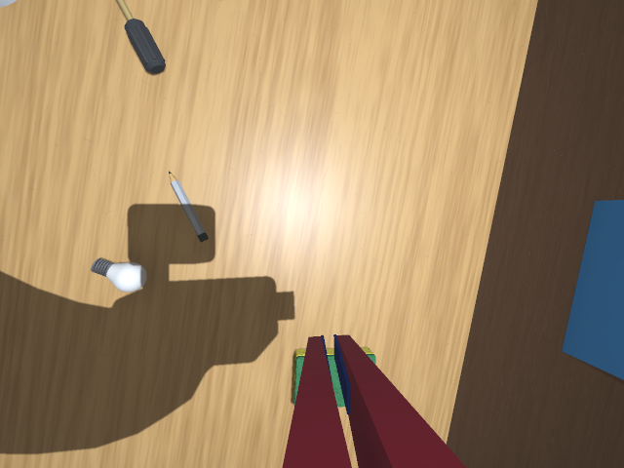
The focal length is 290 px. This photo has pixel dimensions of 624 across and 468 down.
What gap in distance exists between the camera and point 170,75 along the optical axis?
0.338 m

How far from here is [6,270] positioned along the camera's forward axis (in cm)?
32.6

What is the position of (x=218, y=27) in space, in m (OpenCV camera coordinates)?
(-0.109, -0.241, 0.343)

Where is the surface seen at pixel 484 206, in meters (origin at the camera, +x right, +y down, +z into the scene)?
(0.243, -0.039, 0.414)

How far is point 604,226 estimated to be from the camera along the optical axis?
1.413 metres

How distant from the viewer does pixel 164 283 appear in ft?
1.159

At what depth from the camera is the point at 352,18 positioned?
1.202 feet

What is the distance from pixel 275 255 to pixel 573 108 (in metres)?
1.803

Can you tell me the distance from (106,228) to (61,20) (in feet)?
0.749

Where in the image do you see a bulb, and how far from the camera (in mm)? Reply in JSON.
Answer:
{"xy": [121, 274], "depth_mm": 315}

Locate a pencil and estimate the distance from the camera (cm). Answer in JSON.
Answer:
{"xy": [187, 208], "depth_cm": 34.2}

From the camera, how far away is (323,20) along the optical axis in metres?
0.361

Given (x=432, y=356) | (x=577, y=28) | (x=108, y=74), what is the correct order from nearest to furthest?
(x=108, y=74) → (x=432, y=356) → (x=577, y=28)

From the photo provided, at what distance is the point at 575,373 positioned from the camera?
5.042 ft

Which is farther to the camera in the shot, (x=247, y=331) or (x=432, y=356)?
(x=432, y=356)

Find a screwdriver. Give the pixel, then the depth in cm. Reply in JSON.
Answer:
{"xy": [142, 42], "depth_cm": 31.2}

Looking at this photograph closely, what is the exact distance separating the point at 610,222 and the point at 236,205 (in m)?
1.831

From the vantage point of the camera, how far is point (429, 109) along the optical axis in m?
0.391

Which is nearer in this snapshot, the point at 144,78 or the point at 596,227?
the point at 144,78

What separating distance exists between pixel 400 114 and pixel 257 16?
0.691 ft
